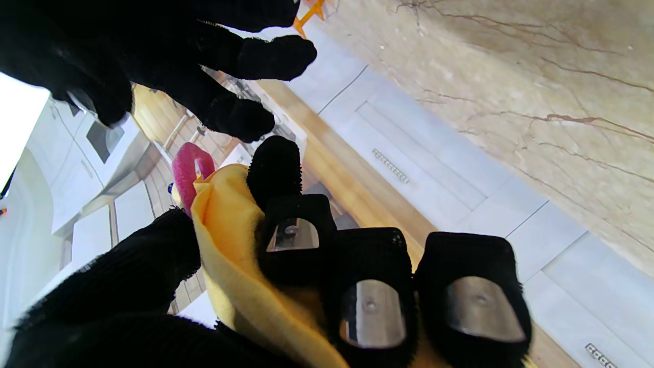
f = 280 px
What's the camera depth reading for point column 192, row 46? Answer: 6.0 inches
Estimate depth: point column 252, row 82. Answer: 23.8 inches
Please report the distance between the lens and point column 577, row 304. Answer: 11.9 inches
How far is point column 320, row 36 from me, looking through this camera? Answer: 22.1 inches
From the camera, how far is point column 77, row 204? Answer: 31.0 inches
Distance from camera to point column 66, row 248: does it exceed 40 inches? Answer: no
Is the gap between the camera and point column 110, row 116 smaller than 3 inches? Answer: no
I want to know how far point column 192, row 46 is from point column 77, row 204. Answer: 35.1 inches
